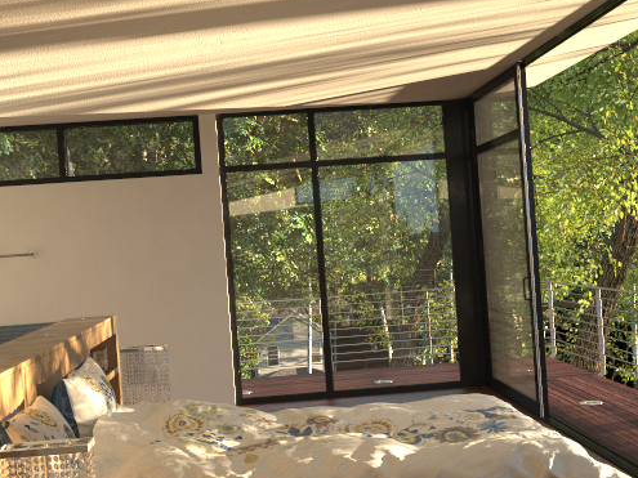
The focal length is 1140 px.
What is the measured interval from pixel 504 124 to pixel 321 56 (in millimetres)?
3203

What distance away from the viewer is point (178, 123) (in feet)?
31.7

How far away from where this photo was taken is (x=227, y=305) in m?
9.59

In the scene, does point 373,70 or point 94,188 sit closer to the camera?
point 373,70

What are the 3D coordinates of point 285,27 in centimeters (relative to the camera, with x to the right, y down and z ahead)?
(-13, -84, 455)

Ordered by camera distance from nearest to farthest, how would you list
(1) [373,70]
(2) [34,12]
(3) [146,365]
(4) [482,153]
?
1. (2) [34,12]
2. (3) [146,365]
3. (1) [373,70]
4. (4) [482,153]

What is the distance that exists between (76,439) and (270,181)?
6.69 m

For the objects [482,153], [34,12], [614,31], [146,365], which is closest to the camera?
[34,12]

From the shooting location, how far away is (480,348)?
981cm

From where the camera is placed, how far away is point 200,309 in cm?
957

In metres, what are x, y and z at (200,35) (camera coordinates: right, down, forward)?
(-0.45, -0.77, 4.32)

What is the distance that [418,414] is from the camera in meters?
4.74

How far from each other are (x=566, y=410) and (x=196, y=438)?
15.0 ft

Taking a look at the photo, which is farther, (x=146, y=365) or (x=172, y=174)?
(x=172, y=174)

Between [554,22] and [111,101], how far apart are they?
2.47 meters

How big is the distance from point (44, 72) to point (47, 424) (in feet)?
4.41

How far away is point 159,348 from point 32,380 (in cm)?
158

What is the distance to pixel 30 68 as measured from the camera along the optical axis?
13.9ft

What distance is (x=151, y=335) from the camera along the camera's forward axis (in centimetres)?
955

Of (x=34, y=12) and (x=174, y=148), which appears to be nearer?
(x=34, y=12)

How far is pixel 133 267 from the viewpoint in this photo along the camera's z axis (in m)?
9.54

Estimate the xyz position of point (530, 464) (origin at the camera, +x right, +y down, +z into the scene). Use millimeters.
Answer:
(712, 760, 3822)

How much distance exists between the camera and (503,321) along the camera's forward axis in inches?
352
